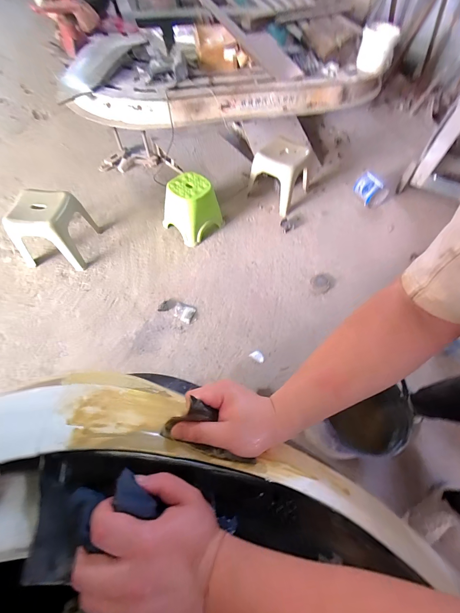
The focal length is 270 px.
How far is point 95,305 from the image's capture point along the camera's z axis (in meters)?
1.413

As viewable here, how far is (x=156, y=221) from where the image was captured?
1.758 m

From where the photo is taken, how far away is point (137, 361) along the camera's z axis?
1278mm

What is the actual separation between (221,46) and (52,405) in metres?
1.913

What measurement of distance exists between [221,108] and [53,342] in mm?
1480

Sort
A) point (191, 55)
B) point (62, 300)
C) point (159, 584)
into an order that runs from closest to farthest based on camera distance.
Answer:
1. point (159, 584)
2. point (62, 300)
3. point (191, 55)

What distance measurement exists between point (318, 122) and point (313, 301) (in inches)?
66.45

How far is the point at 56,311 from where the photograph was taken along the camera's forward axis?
1399 millimetres

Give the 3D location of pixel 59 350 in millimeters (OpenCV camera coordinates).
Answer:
(-804, 205, 1280)

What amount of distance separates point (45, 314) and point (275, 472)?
147.4cm

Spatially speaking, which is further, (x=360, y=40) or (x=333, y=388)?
(x=360, y=40)

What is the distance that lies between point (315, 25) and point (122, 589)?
9.343 ft

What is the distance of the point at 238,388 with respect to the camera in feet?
1.085

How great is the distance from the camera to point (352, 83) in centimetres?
166.1

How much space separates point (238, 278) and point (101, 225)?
95.1 centimetres

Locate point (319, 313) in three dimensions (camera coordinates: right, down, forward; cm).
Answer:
(46.1, 3.7, 140.5)

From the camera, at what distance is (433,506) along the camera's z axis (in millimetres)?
941

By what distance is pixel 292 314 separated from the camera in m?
1.406

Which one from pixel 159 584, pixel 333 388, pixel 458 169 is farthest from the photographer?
pixel 458 169

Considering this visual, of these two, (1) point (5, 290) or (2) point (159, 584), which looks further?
(1) point (5, 290)

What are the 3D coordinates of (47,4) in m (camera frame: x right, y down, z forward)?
(-0.785, -1.300, 1.170)

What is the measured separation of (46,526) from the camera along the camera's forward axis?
0.253 metres
